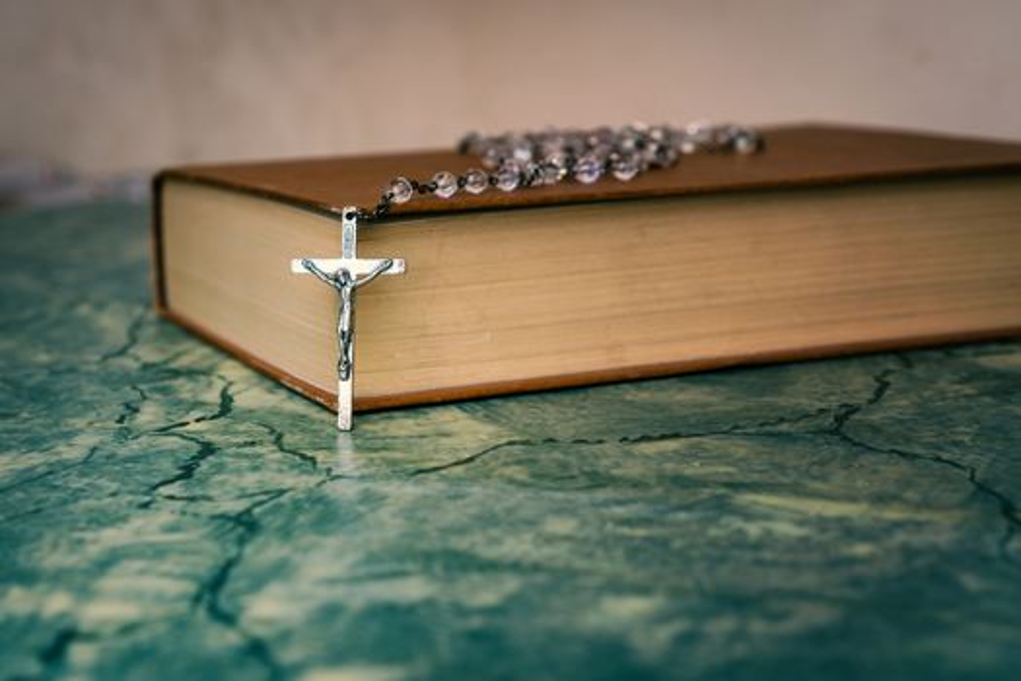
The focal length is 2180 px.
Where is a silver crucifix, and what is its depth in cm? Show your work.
Position in the image: (347, 288)
Endpoints: (343, 429), (349, 207)
Size in the image = √((349 − 343)² + (429 − 207)²) = 222 px
Real size ≈ 4.2 cm
Distance from the camera = focal length × real size ÷ size in the image = 2180 × 4.2 ÷ 222 = 41.2 cm
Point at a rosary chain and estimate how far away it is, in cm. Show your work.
Position in the image: (568, 158)
Endpoints: (358, 209), (755, 131)
Size in the image = √((755 − 358)² + (209 − 131)²) = 405 px
Real size ≈ 9.2 cm
Distance from the camera = focal length × real size ÷ size in the image = 2180 × 9.2 ÷ 405 = 49.5 cm
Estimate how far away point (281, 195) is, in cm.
44.2
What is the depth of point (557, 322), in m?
0.444
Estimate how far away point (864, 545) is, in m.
0.360
